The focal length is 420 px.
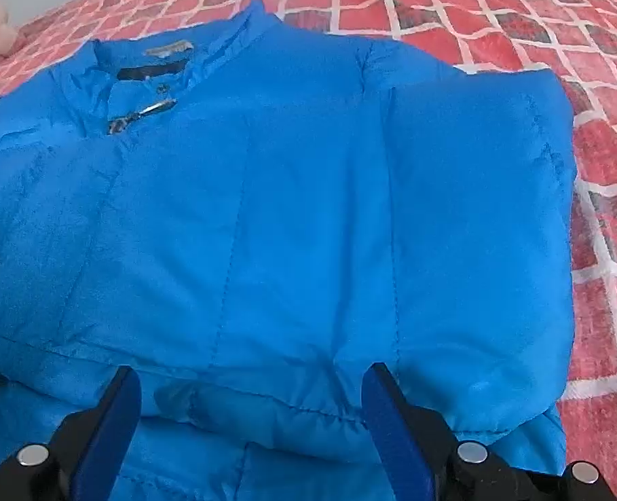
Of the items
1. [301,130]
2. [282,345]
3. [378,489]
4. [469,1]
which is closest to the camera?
[378,489]

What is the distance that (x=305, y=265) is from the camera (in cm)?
15.8

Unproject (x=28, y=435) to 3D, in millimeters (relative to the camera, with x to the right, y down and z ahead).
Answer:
(-110, 75, 127)

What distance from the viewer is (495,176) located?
5.59 inches

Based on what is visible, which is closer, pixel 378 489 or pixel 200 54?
pixel 378 489

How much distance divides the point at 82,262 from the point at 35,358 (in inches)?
2.02

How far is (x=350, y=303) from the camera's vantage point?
0.15 m

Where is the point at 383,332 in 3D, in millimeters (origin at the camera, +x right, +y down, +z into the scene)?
(25, 27, 136)

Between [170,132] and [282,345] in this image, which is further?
[170,132]

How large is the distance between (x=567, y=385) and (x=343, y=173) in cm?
12.8

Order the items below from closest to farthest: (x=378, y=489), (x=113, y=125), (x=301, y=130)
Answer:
(x=378, y=489), (x=301, y=130), (x=113, y=125)

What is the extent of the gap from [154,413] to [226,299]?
5.0 centimetres

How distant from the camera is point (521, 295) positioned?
12.1 centimetres

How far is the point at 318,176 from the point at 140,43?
0.808ft

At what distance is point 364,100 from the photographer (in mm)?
198

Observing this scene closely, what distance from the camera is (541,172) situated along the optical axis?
5.35 inches

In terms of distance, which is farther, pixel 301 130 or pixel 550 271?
pixel 301 130

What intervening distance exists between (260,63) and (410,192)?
146mm

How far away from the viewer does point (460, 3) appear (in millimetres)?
300

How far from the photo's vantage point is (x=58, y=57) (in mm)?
375

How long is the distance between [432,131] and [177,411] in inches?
5.70

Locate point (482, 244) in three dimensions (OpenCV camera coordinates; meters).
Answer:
(0.059, -0.002, 0.133)

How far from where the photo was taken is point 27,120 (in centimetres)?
25.8
